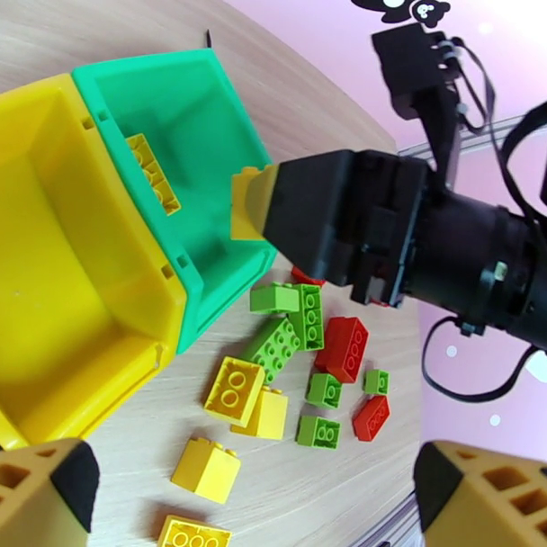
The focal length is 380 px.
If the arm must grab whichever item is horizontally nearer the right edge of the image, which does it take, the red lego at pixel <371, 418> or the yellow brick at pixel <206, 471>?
the red lego

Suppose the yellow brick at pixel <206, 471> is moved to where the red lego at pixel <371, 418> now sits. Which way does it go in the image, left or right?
right

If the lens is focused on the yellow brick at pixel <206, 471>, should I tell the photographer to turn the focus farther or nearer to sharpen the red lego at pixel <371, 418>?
farther

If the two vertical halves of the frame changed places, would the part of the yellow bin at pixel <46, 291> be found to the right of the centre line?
yes

